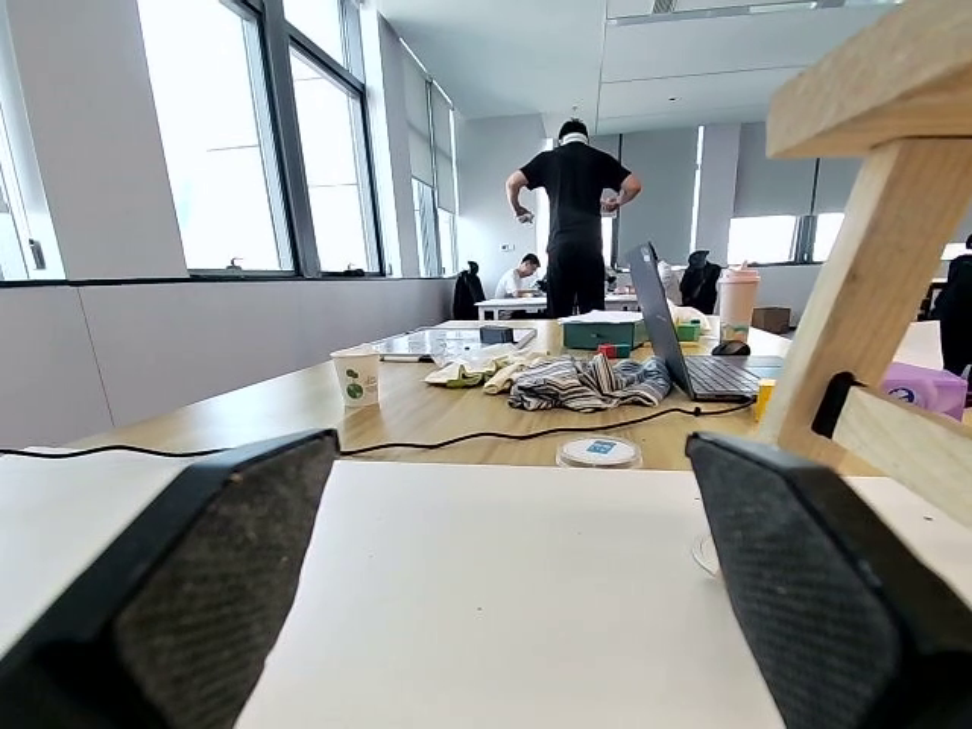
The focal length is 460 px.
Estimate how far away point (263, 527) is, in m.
0.069
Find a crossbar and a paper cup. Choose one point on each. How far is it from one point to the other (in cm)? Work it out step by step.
Crossbar: pixel (912, 444), depth ≈ 15.6 cm
Paper cup: pixel (357, 375), depth ≈ 74.2 cm
Difference in the image plane ≈ 37.6 cm
Depth difference = 74.2 − 15.6 = 58.6 cm
Straight-line distance = √(difference in the image plane² + depth difference²) = √(37.6² + 58.6²) = 69.6 cm
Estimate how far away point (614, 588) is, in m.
0.260
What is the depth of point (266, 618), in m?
0.070
